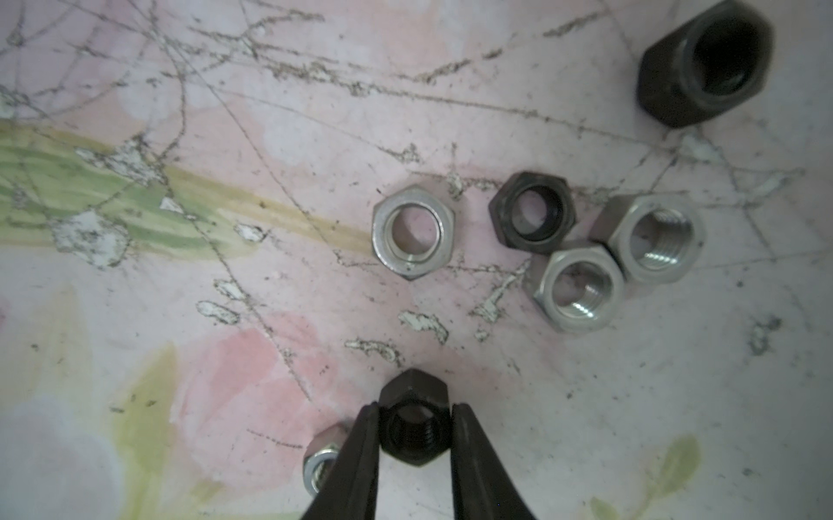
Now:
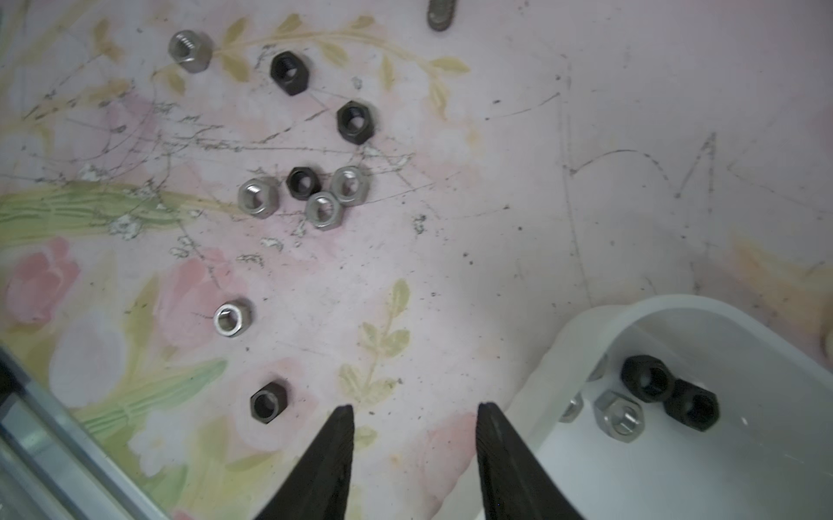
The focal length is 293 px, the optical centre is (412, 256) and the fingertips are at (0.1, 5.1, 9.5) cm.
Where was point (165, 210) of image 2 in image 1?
[183, 215]
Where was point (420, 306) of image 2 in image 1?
[713, 487]
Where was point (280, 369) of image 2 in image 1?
out of view
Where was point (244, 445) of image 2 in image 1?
out of view
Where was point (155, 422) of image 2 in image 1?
out of view
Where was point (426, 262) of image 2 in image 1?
[751, 413]
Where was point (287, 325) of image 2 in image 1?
[440, 481]
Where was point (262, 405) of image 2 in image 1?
out of view
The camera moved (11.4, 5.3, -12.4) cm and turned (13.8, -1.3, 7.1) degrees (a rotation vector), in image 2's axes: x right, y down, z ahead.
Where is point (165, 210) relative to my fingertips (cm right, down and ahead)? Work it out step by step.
Same point in image 1: (183, 215)
Lens distortion: small
With the camera's turn undone = (183, 215) rotated by (-13.8, 1.3, -7.1) degrees = (193, 314)
Shift in y = 314 - 210 = 104 px
Pixels from centre = 314 - 256 = 58 px
Depth = (focal length * move down - pixels from centre * move ahead) / shift = (293 * 5.3 - 58 * (-12.4)) / 104 = (1552.9 - (-719.2)) / 104 = 2272.1 / 104 = 21.8 cm
Right of the camera ~ -18.4 cm
Down from the camera ~ -3.2 cm
Offset = (right, down, depth) - fingertips = (-18.4, -3.2, 21.8) - (0.1, 5.1, 9.5) = (-18.5, -8.3, 12.3) cm
Between the fingers? no
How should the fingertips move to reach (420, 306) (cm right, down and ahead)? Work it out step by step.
Same point in image 1: (713, 487)
Lens distortion: small
With the camera's turn undone = (713, 487) rotated by (-13.8, 1.3, -7.1) degrees = (847, 584)
Shift in x = 847 - 420 = 427 px
Pixels from centre = 847 - 412 = 435 px
Depth = (focal length * move right - pixels from centre * move ahead) / shift = (293 * 11.4 - 435 * (-12.4)) / 427 = (3340.2 - (-5394)) / 427 = 8734.2 / 427 = 20.5 cm
Right of the camera ~ 0.6 cm
Down from the camera ~ 3.2 cm
Offset = (right, down, depth) - fingertips = (0.6, 3.2, 20.5) - (0.1, 5.1, 9.5) = (0.5, -1.9, 11.0) cm
Between the fingers? no
